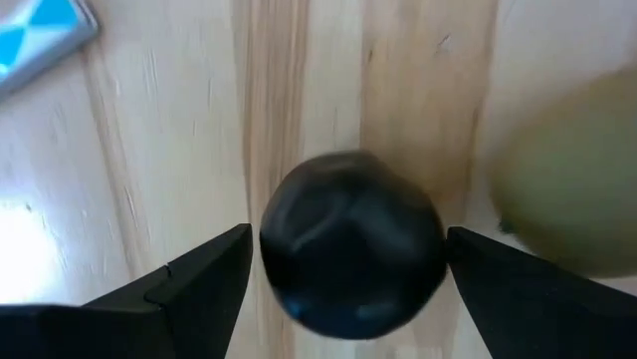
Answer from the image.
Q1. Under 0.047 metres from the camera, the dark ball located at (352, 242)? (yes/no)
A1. no

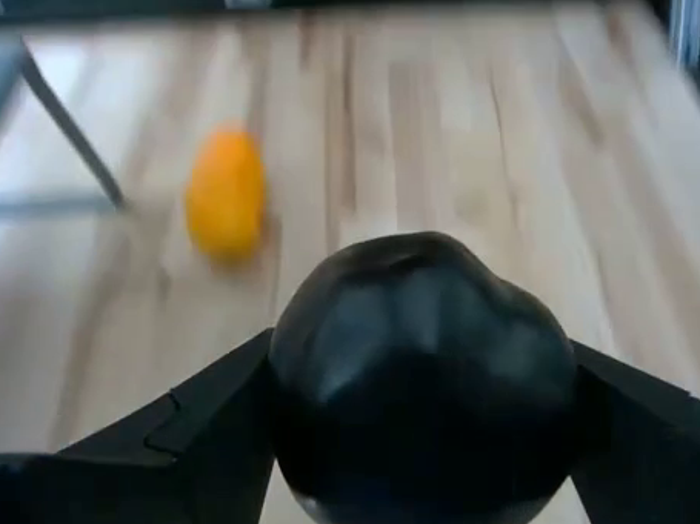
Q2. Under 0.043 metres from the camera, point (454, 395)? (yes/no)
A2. no

